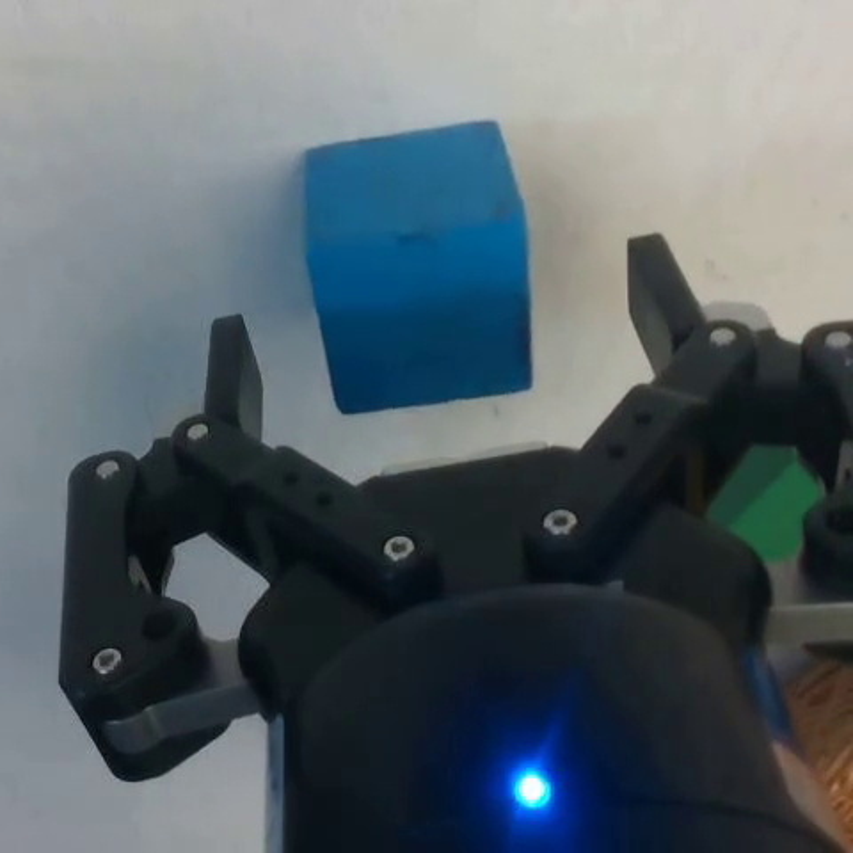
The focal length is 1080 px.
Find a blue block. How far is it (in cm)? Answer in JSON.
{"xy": [416, 214], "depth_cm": 24.2}
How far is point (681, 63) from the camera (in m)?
0.265
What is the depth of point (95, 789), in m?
0.466
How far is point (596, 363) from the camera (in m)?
0.321
